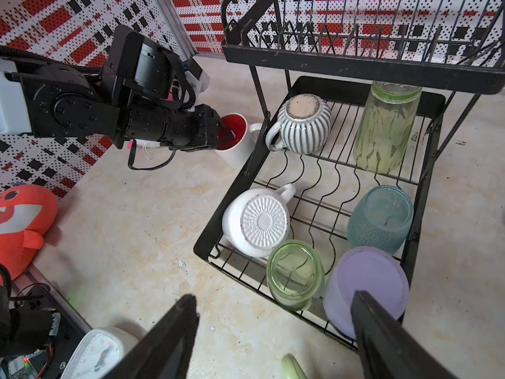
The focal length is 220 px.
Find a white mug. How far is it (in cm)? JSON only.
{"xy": [241, 146], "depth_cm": 41.5}
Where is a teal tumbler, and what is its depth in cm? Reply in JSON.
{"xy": [382, 217], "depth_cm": 24.9}
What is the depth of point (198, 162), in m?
0.520
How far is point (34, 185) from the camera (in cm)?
47.8
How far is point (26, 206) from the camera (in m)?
0.446
